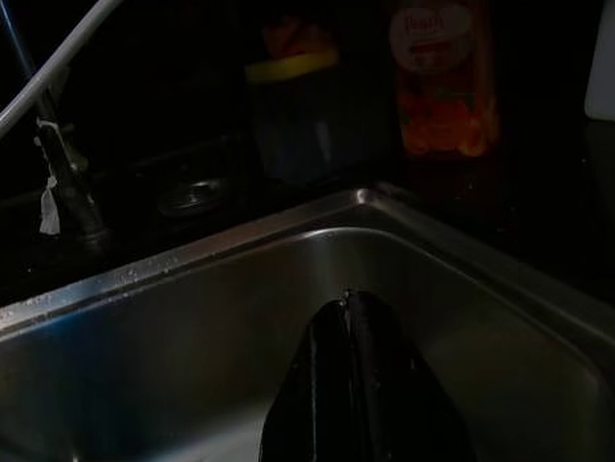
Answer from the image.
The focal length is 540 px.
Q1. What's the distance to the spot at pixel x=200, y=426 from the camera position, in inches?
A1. 21.1 in.

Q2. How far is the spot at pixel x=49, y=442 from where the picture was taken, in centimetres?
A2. 48.9 cm.

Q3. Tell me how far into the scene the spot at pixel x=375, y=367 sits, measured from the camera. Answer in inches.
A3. 3.1 in.

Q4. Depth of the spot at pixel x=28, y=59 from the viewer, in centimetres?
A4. 44.9 cm.

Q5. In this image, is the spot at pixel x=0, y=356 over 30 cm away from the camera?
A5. Yes.

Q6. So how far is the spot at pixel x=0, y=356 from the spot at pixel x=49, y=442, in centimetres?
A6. 9.8 cm.

